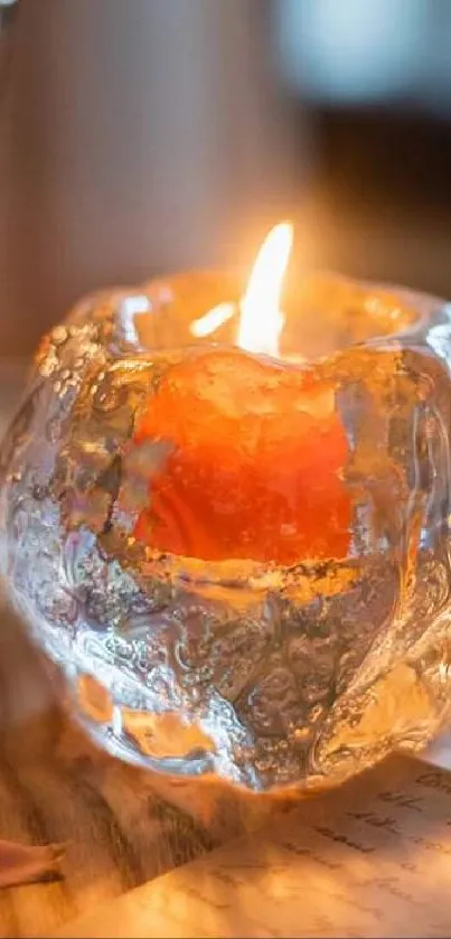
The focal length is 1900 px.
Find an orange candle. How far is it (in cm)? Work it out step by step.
Position in the image: (245, 448)
Edge pixels: (249, 559), (275, 229)
Span in pixels = sqrt((275 - 249)^2 + (559 - 229)^2) = 331 px
Physical span ≈ 5.5 cm
Distance from the camera = focal length * physical span / span in pixels = 1900 * 5.5 / 331 = 31.6 cm
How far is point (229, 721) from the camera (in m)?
0.32
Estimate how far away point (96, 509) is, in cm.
32.0
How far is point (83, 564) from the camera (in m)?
0.32
